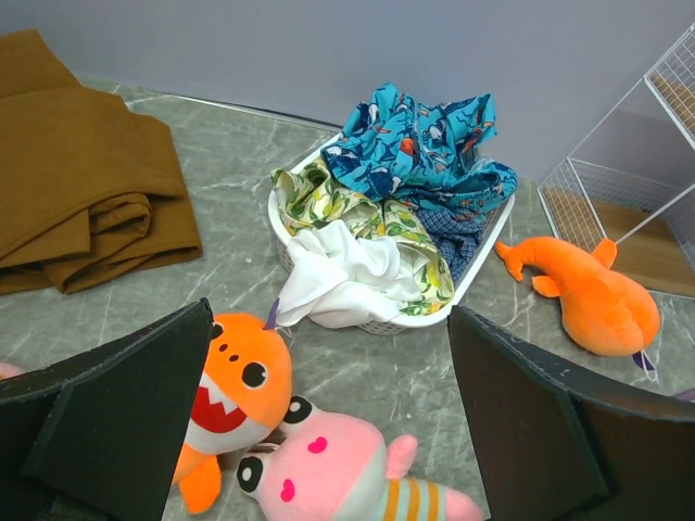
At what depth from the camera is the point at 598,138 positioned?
71.9 cm

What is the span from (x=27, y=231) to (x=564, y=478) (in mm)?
462

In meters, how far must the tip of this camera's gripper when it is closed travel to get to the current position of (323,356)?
0.34

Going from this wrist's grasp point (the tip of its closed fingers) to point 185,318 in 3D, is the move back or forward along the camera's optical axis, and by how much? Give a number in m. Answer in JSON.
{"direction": "back", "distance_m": 0.023}

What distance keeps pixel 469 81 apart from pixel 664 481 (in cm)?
67.3

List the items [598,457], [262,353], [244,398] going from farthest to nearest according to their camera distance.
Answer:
[262,353] > [244,398] > [598,457]

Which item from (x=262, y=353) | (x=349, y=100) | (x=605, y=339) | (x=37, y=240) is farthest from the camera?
(x=349, y=100)

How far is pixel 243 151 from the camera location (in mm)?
608

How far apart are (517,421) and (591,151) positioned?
31.44 inches

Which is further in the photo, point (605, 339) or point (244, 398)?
point (605, 339)

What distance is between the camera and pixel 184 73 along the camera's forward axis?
613mm

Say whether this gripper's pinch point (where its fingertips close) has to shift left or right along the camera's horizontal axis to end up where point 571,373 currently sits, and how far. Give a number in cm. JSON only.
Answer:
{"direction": "right", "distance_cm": 5.2}

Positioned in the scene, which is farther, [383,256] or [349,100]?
[349,100]

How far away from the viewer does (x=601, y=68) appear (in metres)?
0.62

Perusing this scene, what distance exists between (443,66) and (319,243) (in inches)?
14.41

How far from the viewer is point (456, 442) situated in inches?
18.36

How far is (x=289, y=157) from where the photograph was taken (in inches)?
24.83

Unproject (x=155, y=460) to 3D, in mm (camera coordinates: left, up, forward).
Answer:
(49, -50, 108)

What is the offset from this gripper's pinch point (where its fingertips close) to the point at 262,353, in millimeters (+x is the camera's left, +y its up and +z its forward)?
(64, -58, 208)

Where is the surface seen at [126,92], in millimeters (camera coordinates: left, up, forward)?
(314, 244, 602)

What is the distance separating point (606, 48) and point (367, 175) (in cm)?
41.9

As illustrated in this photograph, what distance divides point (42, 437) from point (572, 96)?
0.77 m

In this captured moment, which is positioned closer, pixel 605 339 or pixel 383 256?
pixel 383 256

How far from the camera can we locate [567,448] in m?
0.07

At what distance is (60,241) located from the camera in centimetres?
39.2

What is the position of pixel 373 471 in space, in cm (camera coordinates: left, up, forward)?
(-2.2, -16.8, 34.1)

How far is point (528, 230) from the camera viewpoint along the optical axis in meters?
0.71
